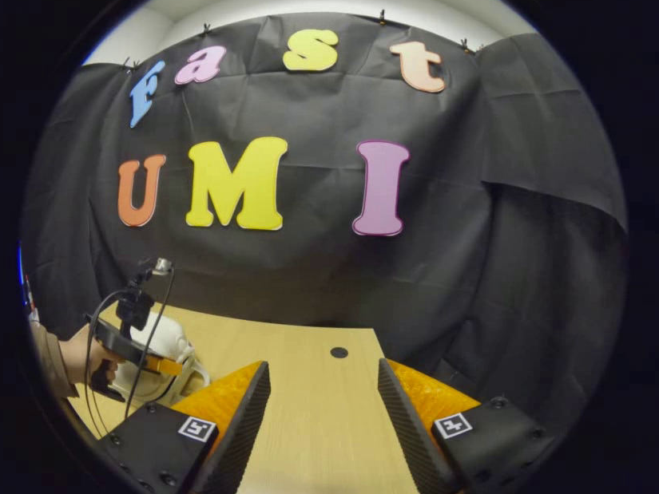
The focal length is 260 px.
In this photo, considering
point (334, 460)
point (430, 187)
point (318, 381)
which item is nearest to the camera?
point (334, 460)

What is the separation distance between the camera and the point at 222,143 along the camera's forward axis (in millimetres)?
760

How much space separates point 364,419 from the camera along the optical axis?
1.578 feet

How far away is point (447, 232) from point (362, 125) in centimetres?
48.8

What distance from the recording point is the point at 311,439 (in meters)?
0.407

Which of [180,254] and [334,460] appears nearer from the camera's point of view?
[334,460]

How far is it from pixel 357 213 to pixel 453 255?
0.378 meters

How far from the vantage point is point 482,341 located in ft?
2.714

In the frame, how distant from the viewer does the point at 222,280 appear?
847 mm

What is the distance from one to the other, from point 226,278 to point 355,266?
441mm

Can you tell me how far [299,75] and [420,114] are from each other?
0.424 metres

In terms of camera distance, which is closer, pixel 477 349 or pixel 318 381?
pixel 318 381

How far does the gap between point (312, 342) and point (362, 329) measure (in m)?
0.199

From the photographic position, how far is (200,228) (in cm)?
80.7

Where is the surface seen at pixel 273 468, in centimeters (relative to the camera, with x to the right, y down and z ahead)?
(-10.2, 47.1, 31.1)

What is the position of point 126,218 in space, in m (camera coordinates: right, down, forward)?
(-0.818, -0.162, 0.828)

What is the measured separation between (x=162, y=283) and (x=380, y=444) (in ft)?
3.068

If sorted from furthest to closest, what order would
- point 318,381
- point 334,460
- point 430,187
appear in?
point 430,187
point 318,381
point 334,460

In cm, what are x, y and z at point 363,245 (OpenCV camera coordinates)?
(10.9, -0.8, 82.1)

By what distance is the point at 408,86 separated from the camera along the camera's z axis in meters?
0.719

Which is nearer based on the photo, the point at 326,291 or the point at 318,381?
the point at 318,381

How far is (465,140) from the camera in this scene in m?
0.784

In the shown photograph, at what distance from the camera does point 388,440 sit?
0.411m
